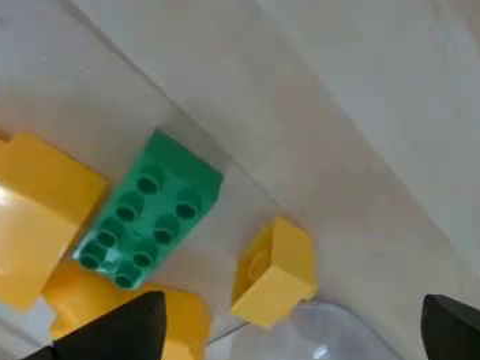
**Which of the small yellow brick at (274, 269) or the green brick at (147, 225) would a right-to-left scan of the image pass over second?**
The green brick.

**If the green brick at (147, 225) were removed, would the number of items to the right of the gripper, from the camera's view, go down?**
No.

